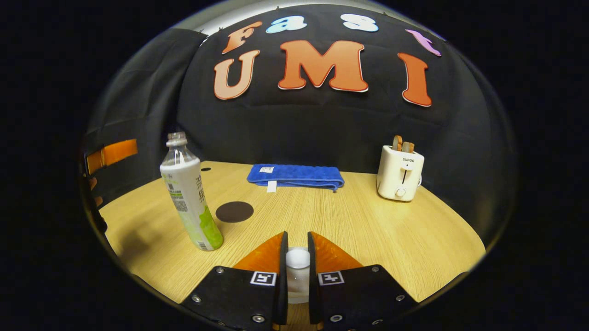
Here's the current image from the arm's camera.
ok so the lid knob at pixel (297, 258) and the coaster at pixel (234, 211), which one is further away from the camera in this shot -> coaster
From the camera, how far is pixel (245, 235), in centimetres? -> 25.1
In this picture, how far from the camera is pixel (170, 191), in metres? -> 0.139
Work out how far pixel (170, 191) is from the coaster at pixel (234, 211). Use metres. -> 0.212
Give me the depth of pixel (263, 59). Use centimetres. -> 48.9
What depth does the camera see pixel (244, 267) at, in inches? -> 3.1
